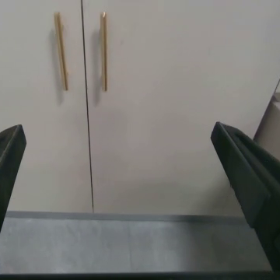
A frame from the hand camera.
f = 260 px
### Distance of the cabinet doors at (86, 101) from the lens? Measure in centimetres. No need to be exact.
Approximately 56 cm.

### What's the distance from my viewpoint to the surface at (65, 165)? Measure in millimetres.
Approximately 669 mm.

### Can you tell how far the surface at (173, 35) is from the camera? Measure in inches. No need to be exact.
Approximately 19 in.

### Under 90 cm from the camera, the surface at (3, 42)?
Yes.

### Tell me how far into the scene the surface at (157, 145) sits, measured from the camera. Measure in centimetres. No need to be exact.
Approximately 65 cm.

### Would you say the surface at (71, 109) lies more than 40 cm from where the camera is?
Yes.

